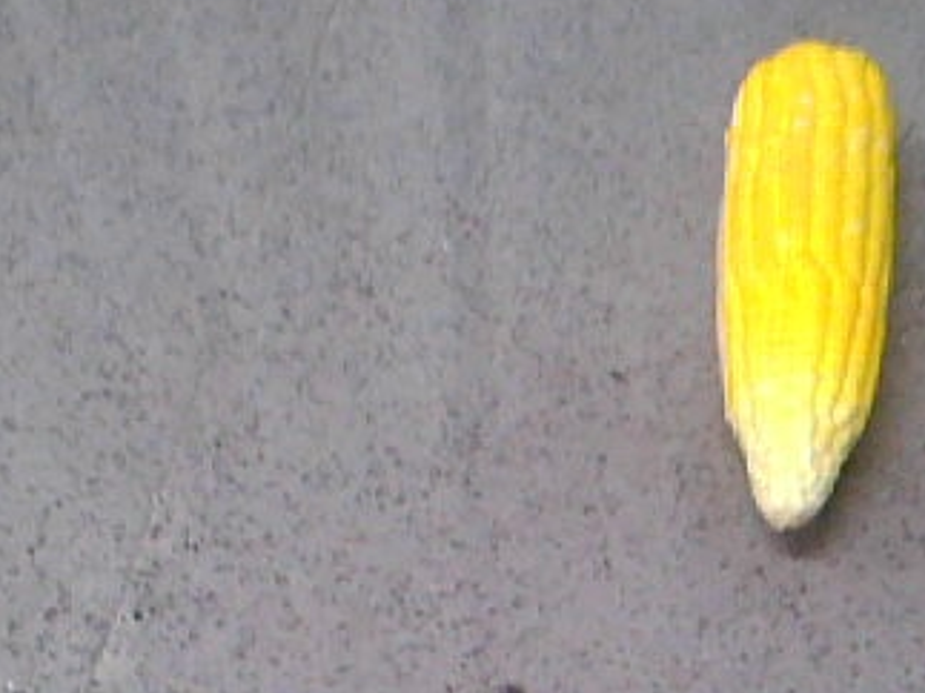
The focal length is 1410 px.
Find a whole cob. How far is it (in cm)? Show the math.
Pixel: (809, 273)
Edge pixels: (717, 286), (892, 286)
Size in pixels = 892 - 717 = 175 px
Actual size ~ 4.8 cm
Depth = focal length * actual size / size in pixels = 1410 * 4.8 / 175 = 38.7 cm
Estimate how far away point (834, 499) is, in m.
0.387
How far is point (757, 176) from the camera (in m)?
0.417
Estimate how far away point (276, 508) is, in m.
0.387
